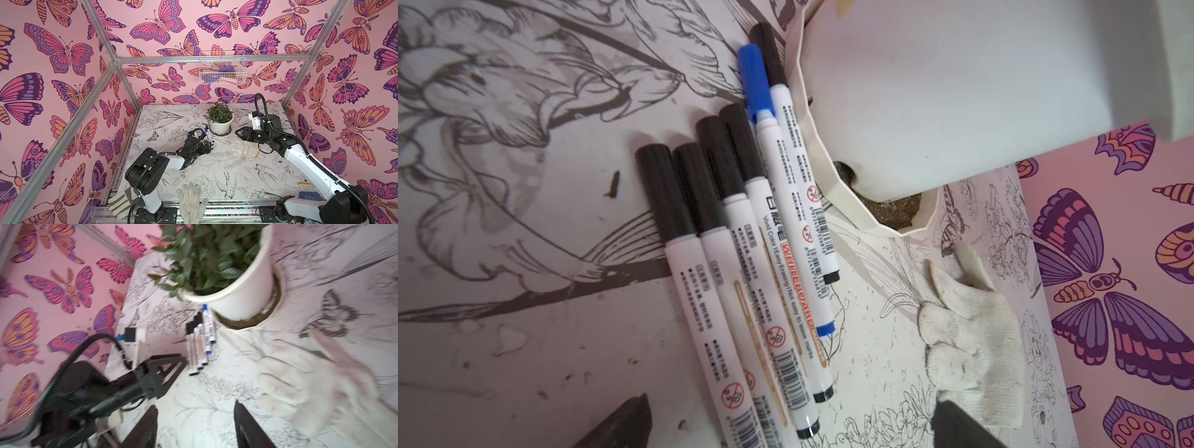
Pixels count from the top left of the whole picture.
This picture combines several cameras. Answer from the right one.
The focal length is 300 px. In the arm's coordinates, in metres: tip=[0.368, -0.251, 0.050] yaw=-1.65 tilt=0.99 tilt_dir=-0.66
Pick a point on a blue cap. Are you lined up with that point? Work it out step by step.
Blue cap: at (755, 83)
Going straight down, the gripper lands at: (744, 408)
Offset right in the picture ~ -0.003 m
Offset up in the picture ~ 0.141 m
Picture right, in the arm's axes = (cos(yaw), sin(yaw)) = (cos(-1.65), sin(-1.65)) = (-0.079, -0.997)
Picture up, in the arm's axes = (-sin(yaw), cos(yaw)) = (0.997, -0.079)
Move = offset right * picture right + offset up * picture up = -0.003 * (-0.079, -0.997) + 0.141 * (0.997, -0.079) = (0.141, -0.008) m
Target = tip + move = (0.368, -0.251) + (0.141, -0.008) = (0.509, -0.259) m
Distance to move = sqrt(0.141**2 + (-0.008)**2) = 0.141 m
Lined up (within 0.02 m)? 0.141 >= 0.02, so no
